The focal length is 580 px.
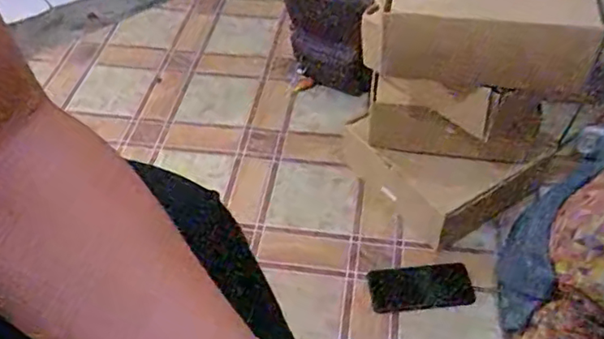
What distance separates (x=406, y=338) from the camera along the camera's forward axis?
2.805ft

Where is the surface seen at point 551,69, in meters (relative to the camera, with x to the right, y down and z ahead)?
(0.321, -0.129, 0.747)

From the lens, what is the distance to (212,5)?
1.56 metres

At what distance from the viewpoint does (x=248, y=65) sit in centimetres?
140.4

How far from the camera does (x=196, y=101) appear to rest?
130.5 centimetres

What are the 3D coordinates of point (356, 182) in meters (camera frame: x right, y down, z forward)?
(0.098, 0.023, 1.040)

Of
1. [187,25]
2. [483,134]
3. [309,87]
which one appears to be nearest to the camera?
[483,134]

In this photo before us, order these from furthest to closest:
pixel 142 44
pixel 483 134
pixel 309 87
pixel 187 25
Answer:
pixel 187 25 → pixel 142 44 → pixel 309 87 → pixel 483 134

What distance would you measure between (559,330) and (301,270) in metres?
0.39

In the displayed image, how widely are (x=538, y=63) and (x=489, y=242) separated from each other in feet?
1.03

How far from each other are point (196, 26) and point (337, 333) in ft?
3.29

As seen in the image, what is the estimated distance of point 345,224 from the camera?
1000mm

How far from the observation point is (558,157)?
1.06 meters

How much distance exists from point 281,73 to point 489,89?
2.014ft

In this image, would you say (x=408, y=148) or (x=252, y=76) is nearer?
(x=408, y=148)

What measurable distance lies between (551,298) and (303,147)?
0.55 meters

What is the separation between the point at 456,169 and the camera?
37.94 inches

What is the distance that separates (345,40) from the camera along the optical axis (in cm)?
121.1

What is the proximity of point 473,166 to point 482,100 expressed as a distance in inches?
5.89

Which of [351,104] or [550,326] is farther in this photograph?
[351,104]

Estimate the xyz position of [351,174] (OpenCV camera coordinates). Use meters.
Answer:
(0.093, 0.010, 1.095)

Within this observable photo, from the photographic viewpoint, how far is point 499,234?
92.9cm

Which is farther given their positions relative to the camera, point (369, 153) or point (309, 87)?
point (309, 87)
